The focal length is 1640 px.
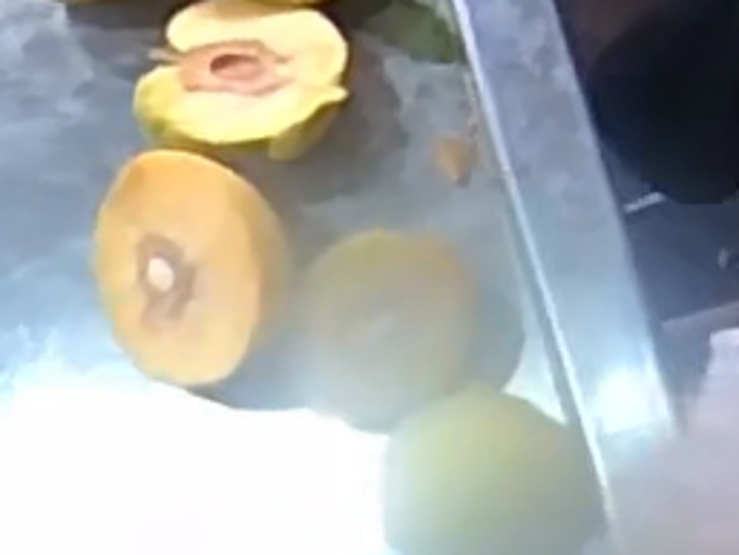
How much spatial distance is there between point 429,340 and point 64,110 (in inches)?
5.85

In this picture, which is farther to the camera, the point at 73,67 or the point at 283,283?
the point at 73,67

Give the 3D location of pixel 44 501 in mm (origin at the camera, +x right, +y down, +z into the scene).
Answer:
(-92, 64, 487)

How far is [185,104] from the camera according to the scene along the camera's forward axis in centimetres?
45.8

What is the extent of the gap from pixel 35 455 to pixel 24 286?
51 millimetres

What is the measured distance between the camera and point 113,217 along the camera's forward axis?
0.463 m

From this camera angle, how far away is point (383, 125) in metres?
0.481

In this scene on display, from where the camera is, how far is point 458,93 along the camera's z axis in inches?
19.10

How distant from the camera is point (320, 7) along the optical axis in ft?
1.579

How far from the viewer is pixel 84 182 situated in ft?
1.659

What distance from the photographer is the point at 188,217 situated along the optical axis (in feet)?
1.455

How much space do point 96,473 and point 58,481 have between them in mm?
11

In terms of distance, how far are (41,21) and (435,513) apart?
7.91 inches

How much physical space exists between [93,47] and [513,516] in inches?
7.80

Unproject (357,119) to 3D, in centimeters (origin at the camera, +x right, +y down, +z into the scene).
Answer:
(-0.3, -4.6, 48.1)

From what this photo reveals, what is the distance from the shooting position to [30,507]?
487mm

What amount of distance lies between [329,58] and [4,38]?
11.6 cm

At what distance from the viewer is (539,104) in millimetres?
420

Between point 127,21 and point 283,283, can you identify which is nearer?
point 283,283

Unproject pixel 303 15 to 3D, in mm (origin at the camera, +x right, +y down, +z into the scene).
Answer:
(-19, -75, 475)

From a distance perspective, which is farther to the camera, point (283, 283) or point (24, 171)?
point (24, 171)
